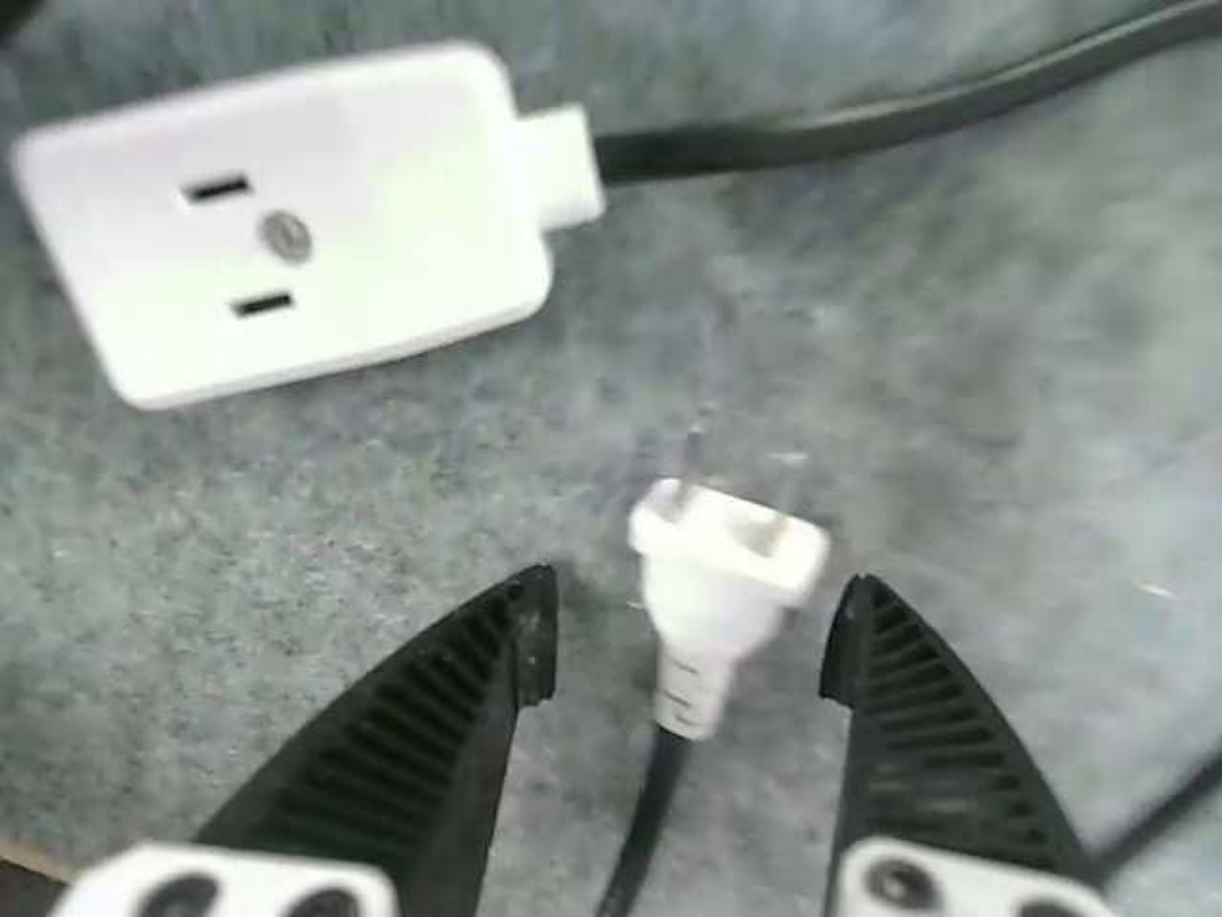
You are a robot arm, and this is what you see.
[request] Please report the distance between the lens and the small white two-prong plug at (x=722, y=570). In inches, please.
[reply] 4.5 inches
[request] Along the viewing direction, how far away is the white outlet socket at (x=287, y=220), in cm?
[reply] 8.7 centimetres
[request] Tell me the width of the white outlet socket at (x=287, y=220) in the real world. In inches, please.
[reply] 1.1 inches
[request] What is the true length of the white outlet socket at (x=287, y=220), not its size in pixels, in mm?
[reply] 55 millimetres
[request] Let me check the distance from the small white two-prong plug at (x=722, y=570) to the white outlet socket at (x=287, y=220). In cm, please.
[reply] 6.6 centimetres
